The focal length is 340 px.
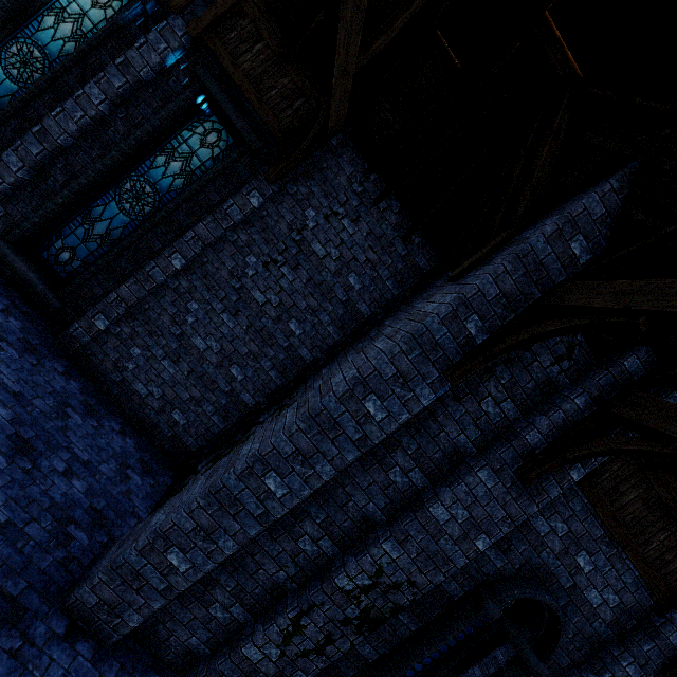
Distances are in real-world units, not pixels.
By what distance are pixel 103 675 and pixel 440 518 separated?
437cm

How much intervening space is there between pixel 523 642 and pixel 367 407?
4.41 metres

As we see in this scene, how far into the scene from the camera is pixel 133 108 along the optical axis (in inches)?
253

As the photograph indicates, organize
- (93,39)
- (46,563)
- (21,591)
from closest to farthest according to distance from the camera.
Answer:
(21,591) → (46,563) → (93,39)

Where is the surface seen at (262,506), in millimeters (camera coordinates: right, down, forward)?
(-902, 1999, 4035)

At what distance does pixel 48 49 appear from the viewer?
6.39 m

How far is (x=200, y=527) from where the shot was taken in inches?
158

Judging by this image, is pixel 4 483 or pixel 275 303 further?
pixel 275 303

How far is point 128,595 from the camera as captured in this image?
13.3 feet

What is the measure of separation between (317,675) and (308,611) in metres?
1.37

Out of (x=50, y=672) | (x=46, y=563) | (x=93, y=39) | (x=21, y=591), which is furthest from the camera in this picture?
(x=93, y=39)

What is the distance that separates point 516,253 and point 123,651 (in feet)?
22.5

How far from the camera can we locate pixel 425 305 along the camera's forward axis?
4.50 metres

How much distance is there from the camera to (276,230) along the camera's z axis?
6746mm

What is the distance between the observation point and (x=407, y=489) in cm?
446

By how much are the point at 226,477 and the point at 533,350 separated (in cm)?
408

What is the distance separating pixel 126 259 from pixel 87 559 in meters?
5.16

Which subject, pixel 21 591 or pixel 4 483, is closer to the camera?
pixel 21 591

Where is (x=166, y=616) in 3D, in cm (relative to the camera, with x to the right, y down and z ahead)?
(-227, 366, 446)

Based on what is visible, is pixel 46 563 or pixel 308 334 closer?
pixel 46 563

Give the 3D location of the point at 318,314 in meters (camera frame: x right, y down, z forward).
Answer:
(-0.41, -0.50, 7.05)

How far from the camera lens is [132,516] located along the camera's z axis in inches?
222

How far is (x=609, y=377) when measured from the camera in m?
4.14
